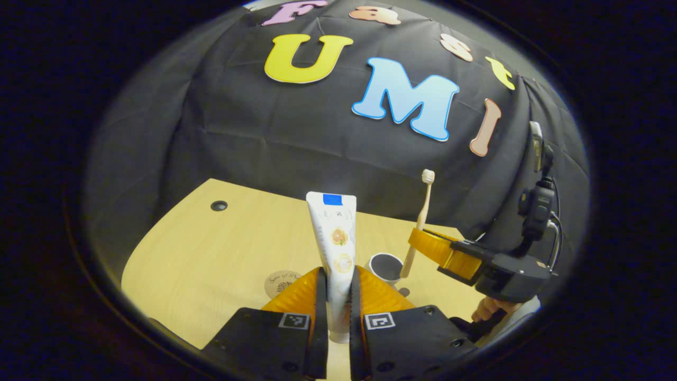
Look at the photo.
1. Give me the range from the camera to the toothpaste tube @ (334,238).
That's 11.2 cm.
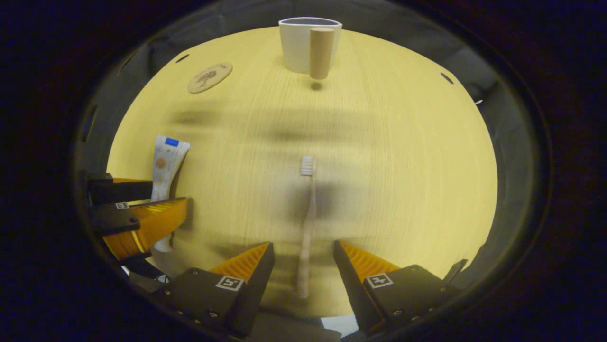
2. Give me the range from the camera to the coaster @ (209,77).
That's 17.0 cm.
